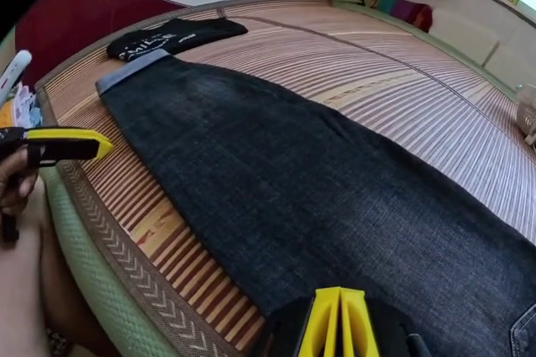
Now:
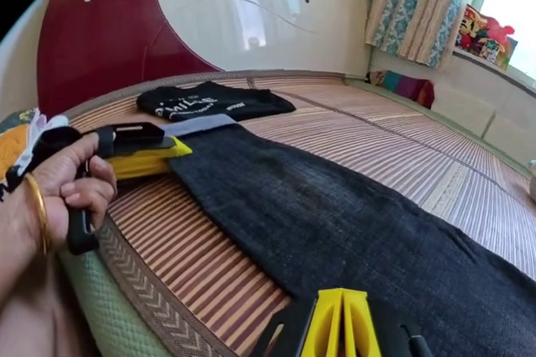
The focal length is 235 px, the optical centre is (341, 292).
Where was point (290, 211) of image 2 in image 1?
[175, 114]
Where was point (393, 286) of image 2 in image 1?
[226, 156]
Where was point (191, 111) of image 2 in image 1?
[148, 49]
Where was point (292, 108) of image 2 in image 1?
[244, 31]
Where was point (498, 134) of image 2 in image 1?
[501, 65]
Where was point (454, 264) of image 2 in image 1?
[310, 138]
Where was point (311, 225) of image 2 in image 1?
[184, 121]
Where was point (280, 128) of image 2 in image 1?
[217, 50]
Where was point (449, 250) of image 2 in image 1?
[312, 128]
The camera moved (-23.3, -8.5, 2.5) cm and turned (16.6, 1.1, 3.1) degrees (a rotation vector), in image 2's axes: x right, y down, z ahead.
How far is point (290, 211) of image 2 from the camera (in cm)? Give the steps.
Match in image 1: (175, 114)
Lens distortion: too large to triangulate
Estimated depth ~ 31.5 cm
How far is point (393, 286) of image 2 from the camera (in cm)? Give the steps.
Match in image 1: (226, 156)
Lens distortion: too large to triangulate
Estimated depth ~ 28.0 cm
